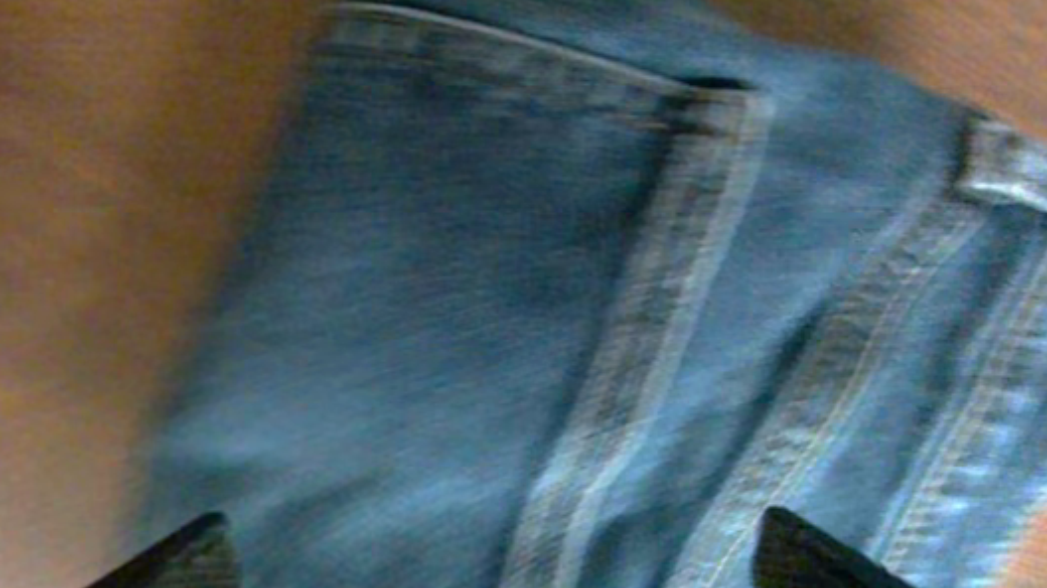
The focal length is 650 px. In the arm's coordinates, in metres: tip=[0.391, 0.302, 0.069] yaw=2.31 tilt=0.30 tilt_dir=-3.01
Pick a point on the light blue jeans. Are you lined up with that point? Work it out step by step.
Light blue jeans: at (664, 283)
Spot straight below the gripper: (446, 386)
Error right in the image: about 0.058 m
Error up in the image: about 0.026 m
Image right, in the arm's axes = (cos(yaw), sin(yaw)) = (cos(2.31), sin(2.31)) = (-0.674, 0.739)
Image up, in the arm's axes = (-sin(yaw), cos(yaw)) = (-0.739, -0.674)
Move = error right * image right + error up * image up = 0.058 * (-0.674, 0.739) + 0.026 * (-0.739, -0.674) = (-0.058, 0.025) m
New position = tip + move = (0.391, 0.302) + (-0.058, 0.025) = (0.333, 0.327) m
Distance to move = sqrt((-0.058)^2 + 0.025^2) = 0.063 m
Lined up (within 0.02 m)? 0.063 >= 0.02, so no
